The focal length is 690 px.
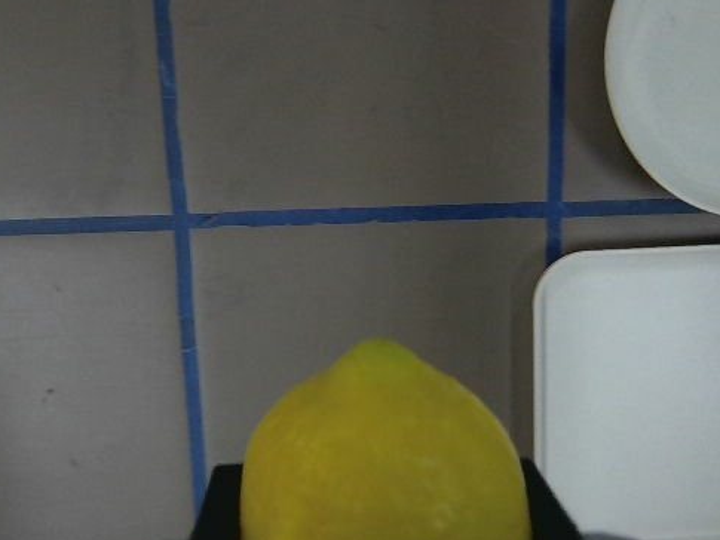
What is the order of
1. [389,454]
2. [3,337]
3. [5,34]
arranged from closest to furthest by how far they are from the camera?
[389,454] < [5,34] < [3,337]

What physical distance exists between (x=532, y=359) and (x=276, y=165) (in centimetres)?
21.2

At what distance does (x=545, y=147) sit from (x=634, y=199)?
6.8 centimetres

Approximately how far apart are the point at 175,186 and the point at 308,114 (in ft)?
0.308

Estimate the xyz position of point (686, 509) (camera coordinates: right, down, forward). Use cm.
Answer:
(22.7, 16.7, 49.9)

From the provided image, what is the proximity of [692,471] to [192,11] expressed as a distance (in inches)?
17.71

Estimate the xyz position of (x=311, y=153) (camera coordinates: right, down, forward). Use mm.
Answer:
(-31, -73, 428)

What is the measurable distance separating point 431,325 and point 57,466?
27.0cm

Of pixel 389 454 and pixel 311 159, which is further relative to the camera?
pixel 311 159

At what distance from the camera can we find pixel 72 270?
43.3cm

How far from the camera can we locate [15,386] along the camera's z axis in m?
0.447

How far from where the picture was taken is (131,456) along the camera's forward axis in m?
0.463

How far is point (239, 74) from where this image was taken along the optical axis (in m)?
0.415

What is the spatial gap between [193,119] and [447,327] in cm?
21.0

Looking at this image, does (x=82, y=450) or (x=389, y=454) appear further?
(x=82, y=450)

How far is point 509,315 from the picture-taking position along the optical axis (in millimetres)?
461

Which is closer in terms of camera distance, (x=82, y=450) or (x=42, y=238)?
(x=42, y=238)

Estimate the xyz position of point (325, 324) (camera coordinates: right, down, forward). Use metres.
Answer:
(-0.022, 0.035, 0.453)

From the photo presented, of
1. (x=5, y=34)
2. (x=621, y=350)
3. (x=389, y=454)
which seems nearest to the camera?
(x=389, y=454)

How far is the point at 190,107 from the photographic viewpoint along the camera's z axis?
417 millimetres

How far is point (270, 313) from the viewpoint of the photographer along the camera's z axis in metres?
0.449

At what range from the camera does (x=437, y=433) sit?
127 millimetres

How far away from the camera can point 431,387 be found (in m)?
0.137
